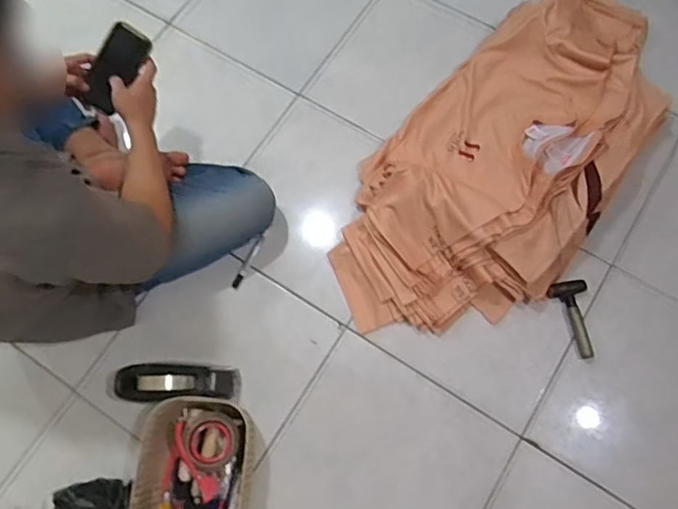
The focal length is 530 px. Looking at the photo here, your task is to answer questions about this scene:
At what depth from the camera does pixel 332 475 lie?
3.237 feet

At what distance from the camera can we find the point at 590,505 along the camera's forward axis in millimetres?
922

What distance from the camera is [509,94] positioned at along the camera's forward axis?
42.31 inches

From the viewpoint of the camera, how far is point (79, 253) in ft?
2.622

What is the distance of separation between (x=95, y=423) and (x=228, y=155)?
608mm

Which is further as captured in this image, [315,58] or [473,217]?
[315,58]

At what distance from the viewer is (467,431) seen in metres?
0.981

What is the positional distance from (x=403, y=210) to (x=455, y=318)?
23.5 cm

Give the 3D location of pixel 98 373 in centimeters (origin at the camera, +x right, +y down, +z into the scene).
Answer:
(-46.9, 23.2, 109.3)

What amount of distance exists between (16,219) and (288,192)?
580 mm

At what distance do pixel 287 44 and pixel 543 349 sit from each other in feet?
2.991

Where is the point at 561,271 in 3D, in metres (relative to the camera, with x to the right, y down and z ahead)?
(0.439, 0.034, 1.022)

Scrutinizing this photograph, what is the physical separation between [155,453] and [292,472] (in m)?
0.247

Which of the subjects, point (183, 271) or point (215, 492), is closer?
point (215, 492)

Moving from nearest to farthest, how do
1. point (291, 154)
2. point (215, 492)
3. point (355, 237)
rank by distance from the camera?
1. point (215, 492)
2. point (355, 237)
3. point (291, 154)

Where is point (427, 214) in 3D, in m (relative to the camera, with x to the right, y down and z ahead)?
(0.171, -0.076, 1.010)

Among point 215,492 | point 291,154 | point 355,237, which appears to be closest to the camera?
point 215,492

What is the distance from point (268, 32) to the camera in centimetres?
130.0

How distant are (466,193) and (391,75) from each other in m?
0.454

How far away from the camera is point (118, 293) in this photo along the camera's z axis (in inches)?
40.78

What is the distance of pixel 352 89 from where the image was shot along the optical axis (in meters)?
1.319

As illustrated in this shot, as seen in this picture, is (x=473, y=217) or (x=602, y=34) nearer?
(x=473, y=217)

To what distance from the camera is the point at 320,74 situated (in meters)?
1.310
